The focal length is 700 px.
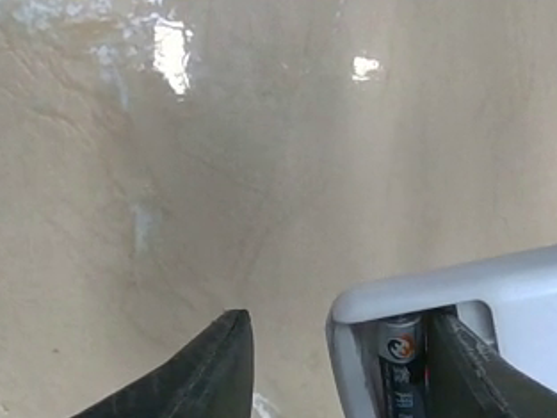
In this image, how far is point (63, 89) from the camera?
0.288 m

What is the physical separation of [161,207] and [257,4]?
0.103 metres

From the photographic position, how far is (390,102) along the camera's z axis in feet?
1.115

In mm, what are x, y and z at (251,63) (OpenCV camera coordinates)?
(-11, -65, 317)

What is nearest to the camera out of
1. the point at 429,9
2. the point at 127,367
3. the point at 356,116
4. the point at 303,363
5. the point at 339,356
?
the point at 339,356

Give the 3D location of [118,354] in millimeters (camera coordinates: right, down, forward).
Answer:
(-63, 58, 281)

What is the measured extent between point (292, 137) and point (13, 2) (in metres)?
0.124

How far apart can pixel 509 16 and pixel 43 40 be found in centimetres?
23.6

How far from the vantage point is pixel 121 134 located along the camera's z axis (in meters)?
0.293

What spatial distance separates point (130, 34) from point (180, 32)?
0.021 meters

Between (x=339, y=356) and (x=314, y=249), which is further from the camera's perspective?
(x=314, y=249)

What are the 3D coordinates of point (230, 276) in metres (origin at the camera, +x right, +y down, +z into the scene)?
(-0.020, 0.029, 0.301)

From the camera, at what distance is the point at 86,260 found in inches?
11.12

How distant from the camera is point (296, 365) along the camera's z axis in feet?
1.002

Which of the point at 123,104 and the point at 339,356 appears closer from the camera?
the point at 339,356

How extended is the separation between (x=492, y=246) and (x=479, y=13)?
0.123 meters

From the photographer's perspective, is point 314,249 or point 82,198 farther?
point 314,249

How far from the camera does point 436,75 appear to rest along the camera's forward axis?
0.351 meters

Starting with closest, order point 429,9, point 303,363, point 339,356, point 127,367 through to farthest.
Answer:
point 339,356 < point 127,367 < point 303,363 < point 429,9

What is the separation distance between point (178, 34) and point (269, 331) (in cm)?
13.3

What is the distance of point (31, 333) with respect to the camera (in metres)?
0.272

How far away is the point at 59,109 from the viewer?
0.287m

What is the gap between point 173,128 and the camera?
0.301m
